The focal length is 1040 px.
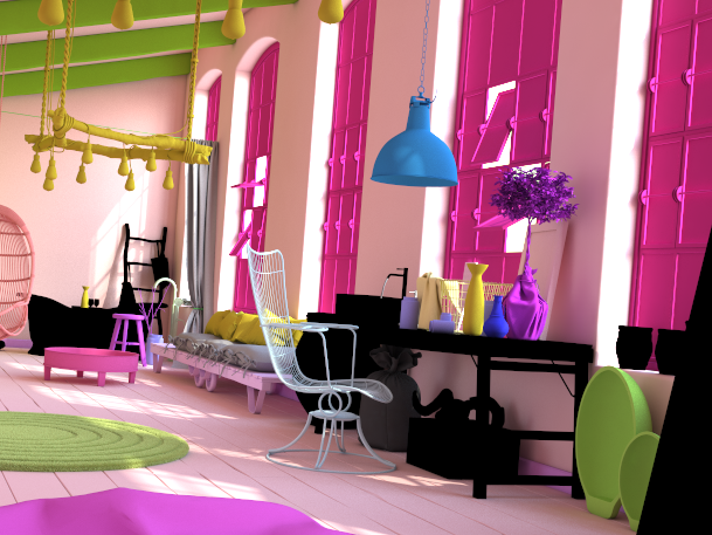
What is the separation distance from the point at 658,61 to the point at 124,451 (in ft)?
11.6

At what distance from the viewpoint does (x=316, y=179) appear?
969 cm

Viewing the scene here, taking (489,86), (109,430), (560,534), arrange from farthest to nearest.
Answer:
(489,86), (109,430), (560,534)

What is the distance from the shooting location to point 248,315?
31.7 feet

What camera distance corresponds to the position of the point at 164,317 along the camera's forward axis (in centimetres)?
1399

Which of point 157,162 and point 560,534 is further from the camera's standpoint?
point 157,162

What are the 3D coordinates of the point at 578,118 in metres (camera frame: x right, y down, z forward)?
(1.23, -0.83, 5.95)

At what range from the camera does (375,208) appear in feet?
27.1

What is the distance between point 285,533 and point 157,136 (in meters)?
7.28

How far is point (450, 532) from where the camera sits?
14.6 feet

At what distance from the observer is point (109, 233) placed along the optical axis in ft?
44.9

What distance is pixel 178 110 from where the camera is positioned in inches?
554

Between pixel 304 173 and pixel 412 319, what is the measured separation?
11.8ft

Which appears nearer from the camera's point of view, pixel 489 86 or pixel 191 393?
pixel 489 86

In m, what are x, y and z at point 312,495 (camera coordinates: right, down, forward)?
(-0.21, 1.10, 4.98)

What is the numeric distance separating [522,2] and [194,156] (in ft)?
11.6

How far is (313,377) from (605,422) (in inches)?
105

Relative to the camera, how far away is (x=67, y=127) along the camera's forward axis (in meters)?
8.60

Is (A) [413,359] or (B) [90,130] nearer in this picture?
(A) [413,359]

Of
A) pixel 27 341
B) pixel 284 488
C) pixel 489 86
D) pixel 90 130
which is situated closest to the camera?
pixel 284 488

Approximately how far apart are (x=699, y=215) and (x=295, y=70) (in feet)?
18.5

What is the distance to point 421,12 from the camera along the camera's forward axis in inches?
308

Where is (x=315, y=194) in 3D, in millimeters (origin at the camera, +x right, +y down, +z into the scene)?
(-385, -674, 9688)
